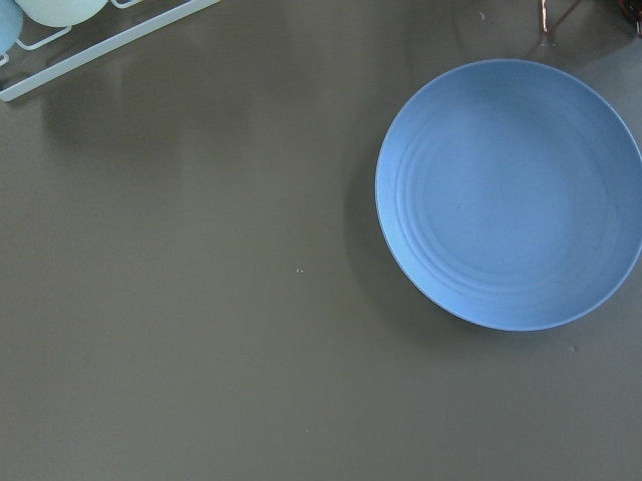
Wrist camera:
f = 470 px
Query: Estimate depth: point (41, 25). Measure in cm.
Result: 41 cm.
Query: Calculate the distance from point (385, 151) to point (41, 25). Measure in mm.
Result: They're about 322 mm apart.
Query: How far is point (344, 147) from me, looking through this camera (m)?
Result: Looks like 0.41 m.
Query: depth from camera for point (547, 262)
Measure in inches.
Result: The camera is 16 in from point (547, 262).
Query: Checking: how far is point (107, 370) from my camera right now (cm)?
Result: I'd estimate 38 cm.
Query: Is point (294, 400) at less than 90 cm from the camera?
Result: yep
